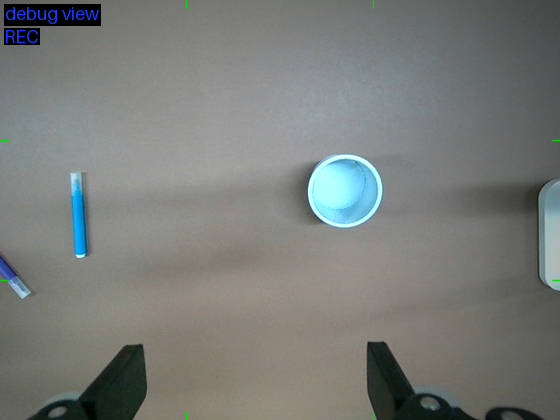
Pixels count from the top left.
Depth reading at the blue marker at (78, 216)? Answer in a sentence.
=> The blue marker at (78, 216) appears at a camera distance of 56.7 cm.
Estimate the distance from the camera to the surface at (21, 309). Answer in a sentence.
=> Relative to the camera, the surface at (21, 309) sits at a depth of 61.5 cm.
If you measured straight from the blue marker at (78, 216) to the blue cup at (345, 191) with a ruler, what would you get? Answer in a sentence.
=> As the crow flies, the blue marker at (78, 216) to the blue cup at (345, 191) is 40.3 cm.
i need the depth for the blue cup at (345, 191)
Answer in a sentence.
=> Looking through the camera, the blue cup at (345, 191) is about 55.0 cm away.
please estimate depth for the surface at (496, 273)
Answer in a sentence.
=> The picture puts the surface at (496, 273) at a depth of 56.8 cm.
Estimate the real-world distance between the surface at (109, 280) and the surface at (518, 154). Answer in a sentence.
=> Going straight from the surface at (109, 280) to the surface at (518, 154) covers 64.6 cm.
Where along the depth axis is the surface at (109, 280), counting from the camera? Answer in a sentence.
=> The distance between the lens and the surface at (109, 280) is 59.9 cm.
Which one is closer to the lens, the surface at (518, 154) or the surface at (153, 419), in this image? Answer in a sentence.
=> Checking the surface at (518, 154) against the surface at (153, 419), the one with less depth is the surface at (518, 154).
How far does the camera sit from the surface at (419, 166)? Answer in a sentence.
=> The distance from the camera to the surface at (419, 166) is 54.3 cm.
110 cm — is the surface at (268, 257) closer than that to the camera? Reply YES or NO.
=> YES
